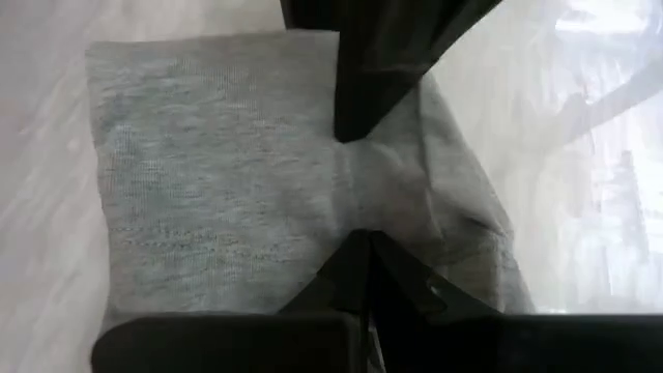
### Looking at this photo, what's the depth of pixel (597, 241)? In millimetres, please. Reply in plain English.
The distance from the camera to pixel (597, 241) comes out to 130 mm.

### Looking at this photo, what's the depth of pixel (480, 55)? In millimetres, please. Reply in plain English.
The distance from the camera to pixel (480, 55) comes out to 147 mm.

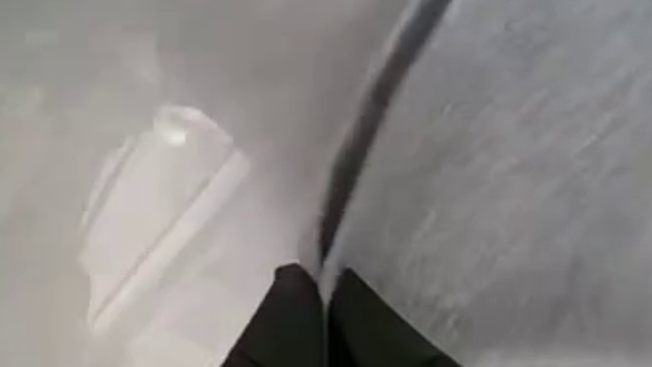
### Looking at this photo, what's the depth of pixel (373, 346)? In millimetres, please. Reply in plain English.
The distance from the camera to pixel (373, 346) comes out to 77 mm.

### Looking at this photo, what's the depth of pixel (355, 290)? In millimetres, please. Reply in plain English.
The distance from the camera to pixel (355, 290) comes out to 95 mm.

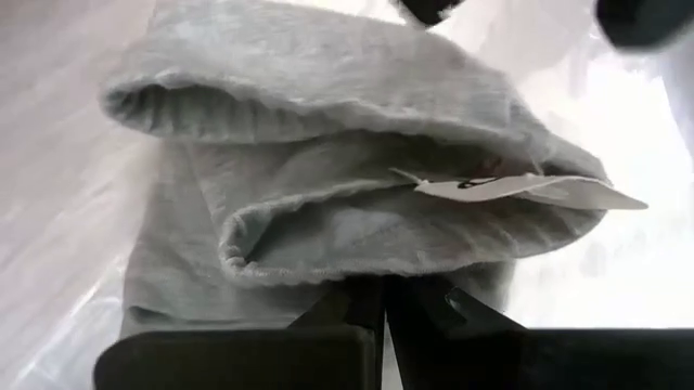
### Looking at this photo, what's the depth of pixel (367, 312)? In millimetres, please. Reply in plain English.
The distance from the camera to pixel (367, 312) comes out to 64 mm.

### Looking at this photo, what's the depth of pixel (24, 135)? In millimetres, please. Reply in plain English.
The distance from the camera to pixel (24, 135) comes out to 127 mm.

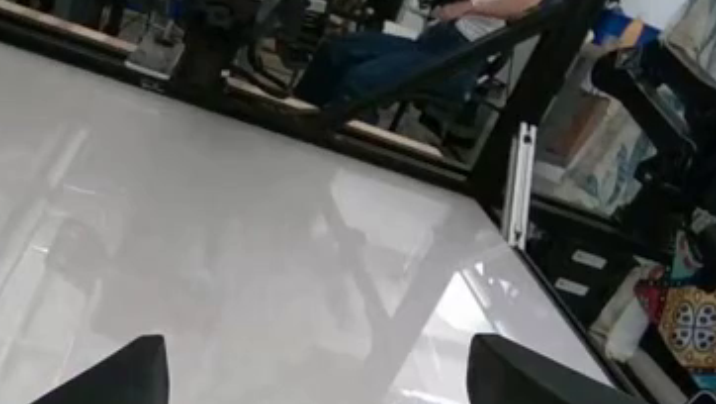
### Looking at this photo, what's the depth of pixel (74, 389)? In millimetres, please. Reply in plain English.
The distance from the camera to pixel (74, 389) comes out to 78 mm.

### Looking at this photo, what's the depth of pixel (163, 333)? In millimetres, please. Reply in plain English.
The distance from the camera to pixel (163, 333) comes out to 350 mm.

